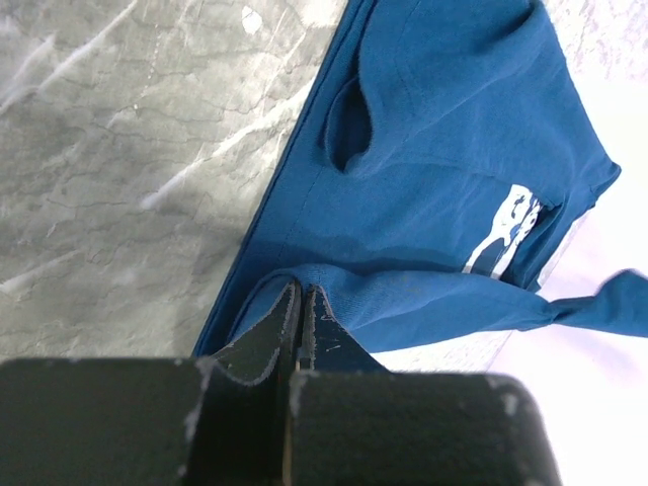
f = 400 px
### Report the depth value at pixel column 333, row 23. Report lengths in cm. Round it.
14 centimeters or so.

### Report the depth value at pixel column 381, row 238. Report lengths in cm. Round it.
23 centimeters or so.

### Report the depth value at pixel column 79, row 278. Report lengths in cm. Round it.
12 centimeters or so.

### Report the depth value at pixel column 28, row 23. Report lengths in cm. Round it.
9 centimeters or so.

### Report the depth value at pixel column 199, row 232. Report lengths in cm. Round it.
15 centimeters or so.

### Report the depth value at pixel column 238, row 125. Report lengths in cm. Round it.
13 centimeters or so.

